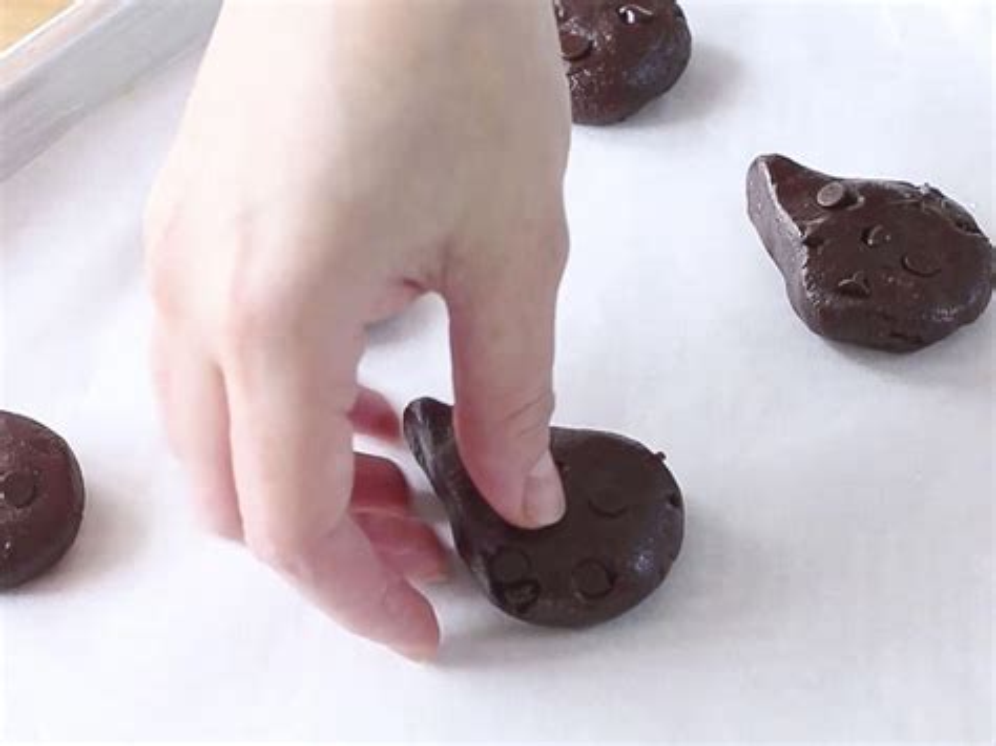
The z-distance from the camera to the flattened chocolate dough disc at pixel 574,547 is 0.51 m.
